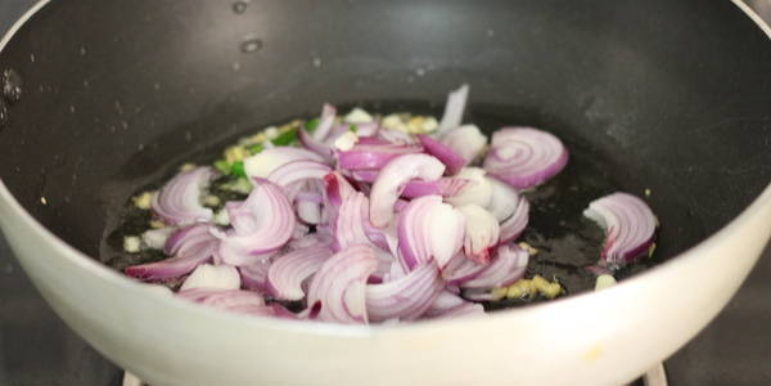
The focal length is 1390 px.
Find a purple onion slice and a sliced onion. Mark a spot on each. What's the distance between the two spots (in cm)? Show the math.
Purple onion slice: at (524, 156), depth ~ 71.9 cm
Sliced onion: at (229, 300), depth ~ 61.8 cm
Gap in the image plane ~ 15.7 cm
Depth gap = 71.9 - 61.8 = 10.1 cm
Distance = sqrt(gap in the image plane**2 + depth gap**2) = sqrt(15.7**2 + 10.1**2) = 18.7 cm
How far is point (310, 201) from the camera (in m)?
0.68
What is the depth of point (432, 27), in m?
0.77
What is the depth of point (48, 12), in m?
0.65
